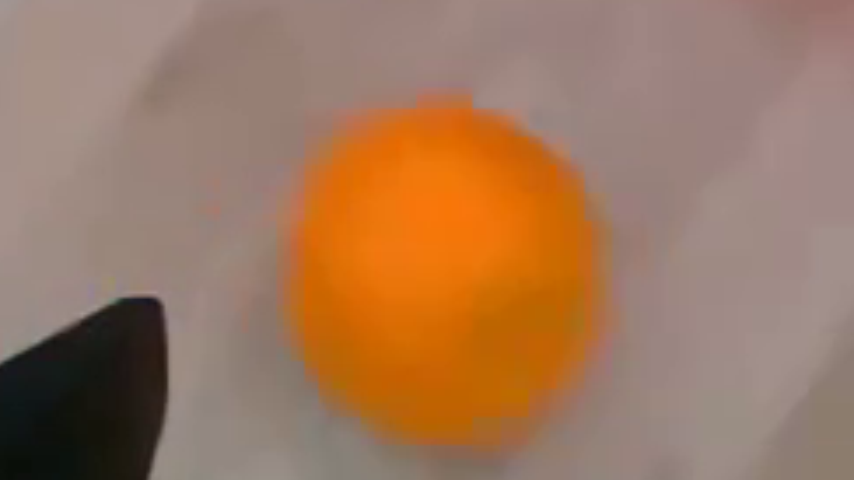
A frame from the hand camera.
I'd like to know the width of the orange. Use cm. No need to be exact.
about 7 cm
